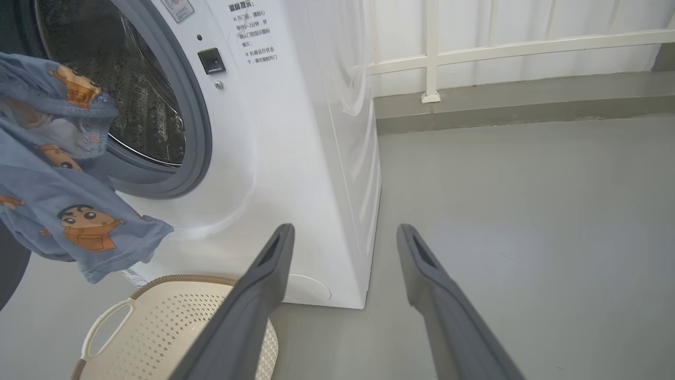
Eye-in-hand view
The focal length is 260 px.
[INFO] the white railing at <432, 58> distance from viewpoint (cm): 90.0
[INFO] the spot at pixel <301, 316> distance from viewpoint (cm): 51.1
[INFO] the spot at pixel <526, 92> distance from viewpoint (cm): 91.6
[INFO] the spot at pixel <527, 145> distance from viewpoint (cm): 78.0
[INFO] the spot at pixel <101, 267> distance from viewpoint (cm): 24.3
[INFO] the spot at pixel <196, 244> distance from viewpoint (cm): 43.3
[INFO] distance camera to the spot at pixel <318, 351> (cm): 45.6
